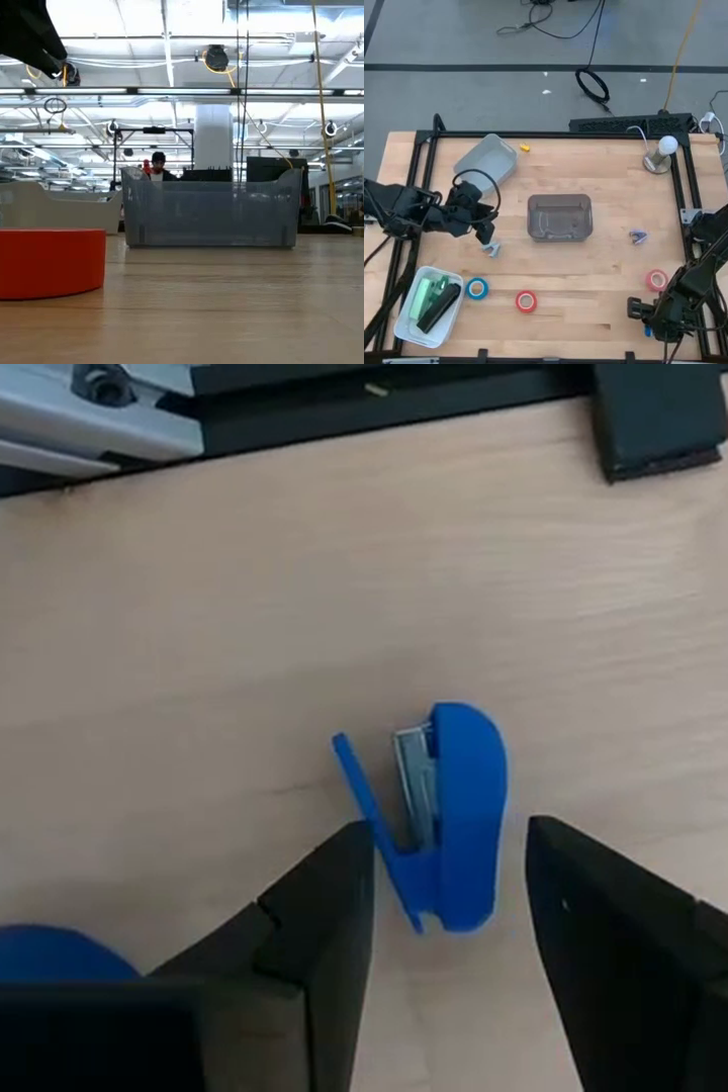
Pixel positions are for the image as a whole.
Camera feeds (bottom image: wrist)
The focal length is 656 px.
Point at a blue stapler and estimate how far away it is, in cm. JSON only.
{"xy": [460, 779], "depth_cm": 11.4}
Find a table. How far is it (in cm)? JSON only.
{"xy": [41, 668], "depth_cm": 12.7}
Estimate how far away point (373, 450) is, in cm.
13.4
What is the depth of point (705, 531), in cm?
13.6
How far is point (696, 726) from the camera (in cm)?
13.3
